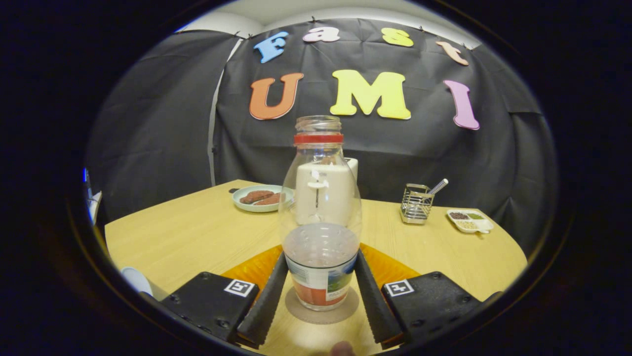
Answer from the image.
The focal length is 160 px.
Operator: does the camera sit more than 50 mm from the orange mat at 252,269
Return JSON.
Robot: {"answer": true}
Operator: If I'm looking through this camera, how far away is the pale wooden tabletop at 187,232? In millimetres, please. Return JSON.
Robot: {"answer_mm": 268}
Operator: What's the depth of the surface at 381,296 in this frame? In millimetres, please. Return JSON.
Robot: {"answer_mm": 61}
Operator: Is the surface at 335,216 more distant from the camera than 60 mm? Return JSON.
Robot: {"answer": true}
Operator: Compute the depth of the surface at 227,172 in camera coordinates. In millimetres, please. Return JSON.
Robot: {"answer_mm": 883}
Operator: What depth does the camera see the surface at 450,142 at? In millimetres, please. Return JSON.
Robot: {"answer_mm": 476}
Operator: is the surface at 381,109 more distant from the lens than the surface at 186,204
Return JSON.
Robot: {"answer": true}
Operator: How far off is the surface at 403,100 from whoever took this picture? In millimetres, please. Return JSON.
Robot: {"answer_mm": 514}
